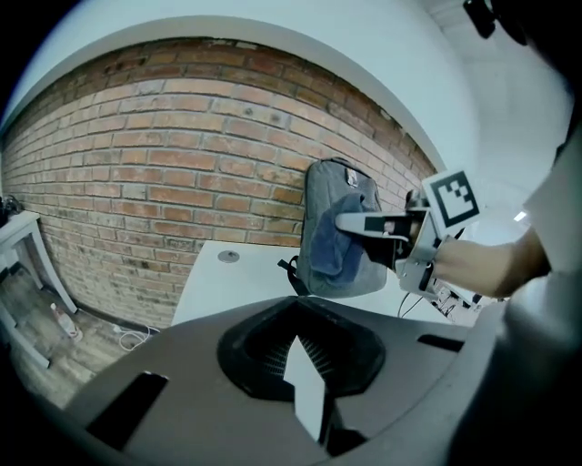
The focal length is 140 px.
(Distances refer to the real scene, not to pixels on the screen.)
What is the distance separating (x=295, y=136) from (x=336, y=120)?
17.5 cm

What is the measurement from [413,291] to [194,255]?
616 mm

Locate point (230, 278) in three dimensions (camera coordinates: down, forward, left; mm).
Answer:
(120, 322, 162)

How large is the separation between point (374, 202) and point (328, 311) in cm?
42.6

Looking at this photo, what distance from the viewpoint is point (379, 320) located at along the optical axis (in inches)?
2.45

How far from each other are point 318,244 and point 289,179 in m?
0.306

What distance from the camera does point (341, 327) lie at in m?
0.062

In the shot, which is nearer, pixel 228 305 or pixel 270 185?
pixel 228 305

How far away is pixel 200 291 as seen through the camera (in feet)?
0.835

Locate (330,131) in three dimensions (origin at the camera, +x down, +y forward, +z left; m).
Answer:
(-0.357, 0.418, -0.131)

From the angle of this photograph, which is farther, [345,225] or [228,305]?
[228,305]

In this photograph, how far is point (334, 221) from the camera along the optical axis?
21.3 centimetres

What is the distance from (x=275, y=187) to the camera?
0.445 meters

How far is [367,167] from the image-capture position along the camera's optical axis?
52.3 centimetres

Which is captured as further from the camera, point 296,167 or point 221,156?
point 296,167

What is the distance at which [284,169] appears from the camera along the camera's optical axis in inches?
16.98

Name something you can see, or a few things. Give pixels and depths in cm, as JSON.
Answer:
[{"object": "cloth", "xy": [344, 239], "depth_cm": 20.2}]

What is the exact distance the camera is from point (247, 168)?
0.395 m
